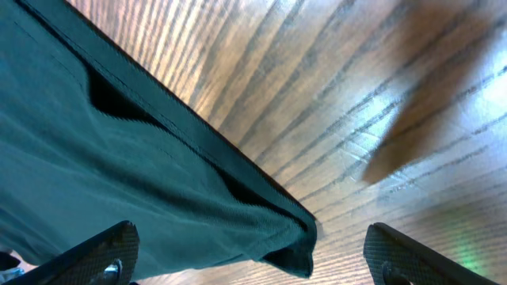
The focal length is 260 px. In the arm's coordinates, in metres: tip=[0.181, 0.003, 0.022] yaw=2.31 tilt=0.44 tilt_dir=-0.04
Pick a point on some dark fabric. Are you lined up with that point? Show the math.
Dark fabric: pixel (113, 155)
Spot straight below the gripper: (274, 170)
Offset right in the image ≈ -0.099 m
Offset up in the image ≈ -0.021 m (as if seen from straight overhead; perspective puts the point's pixel above the landing spot)
Image right, in the arm's axes = (cos(yaw), sin(yaw)) = (cos(2.31), sin(2.31)) = (-0.674, 0.739)
Image up, in the arm's axes = (-sin(yaw), cos(yaw)) = (-0.739, -0.674)
Move = offset right · image right + offset up · image up = -0.099 · (-0.674, 0.739) + (-0.021) · (-0.739, -0.674) = (0.082, -0.059) m
Target = tip + move = (0.181, 0.003) + (0.082, -0.059) = (0.263, -0.056) m
Distance to move = √(0.082² + (-0.059)²) = 0.101 m
Lined up (within 0.02 m)? 0.101 ≥ 0.02, so no
